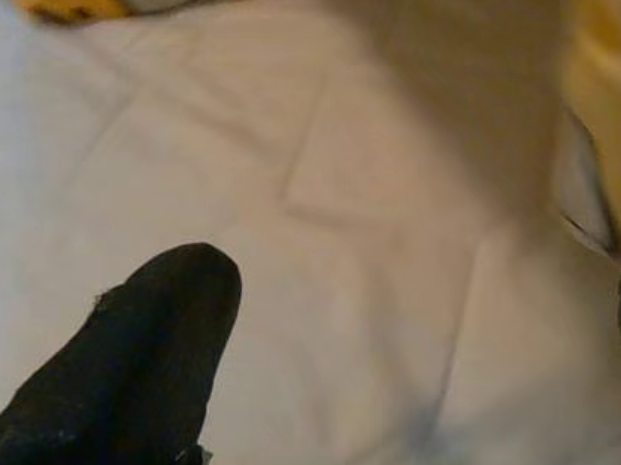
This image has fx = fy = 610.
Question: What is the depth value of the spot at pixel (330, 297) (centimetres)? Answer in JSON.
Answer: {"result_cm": 25.7}

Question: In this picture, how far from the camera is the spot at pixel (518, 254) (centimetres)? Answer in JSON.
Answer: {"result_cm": 24.9}

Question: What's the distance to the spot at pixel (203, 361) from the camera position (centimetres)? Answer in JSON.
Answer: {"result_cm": 8.9}

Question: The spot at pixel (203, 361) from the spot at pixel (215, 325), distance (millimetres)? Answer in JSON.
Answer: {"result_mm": 7}

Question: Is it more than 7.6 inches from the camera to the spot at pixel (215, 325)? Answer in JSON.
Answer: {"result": false}

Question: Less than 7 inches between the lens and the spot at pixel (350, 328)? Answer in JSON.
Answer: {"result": false}

